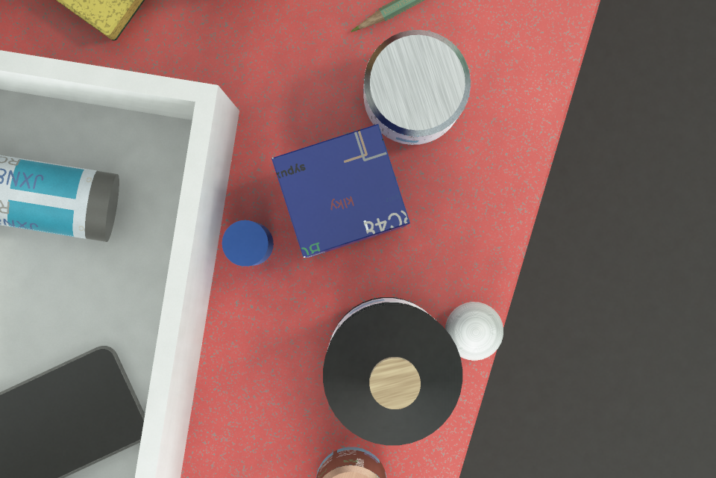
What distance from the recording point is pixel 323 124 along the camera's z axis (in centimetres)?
144.7

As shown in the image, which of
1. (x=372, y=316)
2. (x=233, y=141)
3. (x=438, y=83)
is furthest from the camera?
(x=233, y=141)

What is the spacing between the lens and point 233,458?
56.90 inches

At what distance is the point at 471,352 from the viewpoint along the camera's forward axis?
1409mm

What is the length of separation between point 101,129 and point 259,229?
16.6 cm

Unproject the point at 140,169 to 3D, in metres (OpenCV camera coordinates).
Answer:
(-0.162, -0.052, 1.444)

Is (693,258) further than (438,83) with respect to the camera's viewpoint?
Yes

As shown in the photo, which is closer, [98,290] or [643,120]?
[98,290]

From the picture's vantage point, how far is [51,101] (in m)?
1.444

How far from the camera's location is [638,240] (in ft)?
6.827

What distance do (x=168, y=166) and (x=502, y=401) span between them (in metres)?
0.738

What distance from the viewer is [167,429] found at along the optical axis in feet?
4.135

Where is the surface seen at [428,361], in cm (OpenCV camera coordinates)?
(4.3, 7.4, 117.5)

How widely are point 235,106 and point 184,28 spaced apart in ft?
0.291

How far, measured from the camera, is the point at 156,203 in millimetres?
1444

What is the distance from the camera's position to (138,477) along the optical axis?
122.5cm

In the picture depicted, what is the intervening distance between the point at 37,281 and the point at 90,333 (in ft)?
0.182
